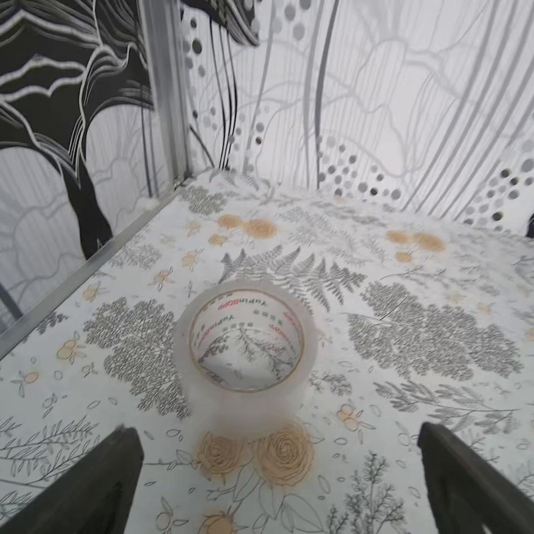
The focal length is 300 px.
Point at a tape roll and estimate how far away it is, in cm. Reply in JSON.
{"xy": [246, 341], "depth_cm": 25.4}
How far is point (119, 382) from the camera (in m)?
0.22
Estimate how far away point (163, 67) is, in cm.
40.2
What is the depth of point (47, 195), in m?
0.30
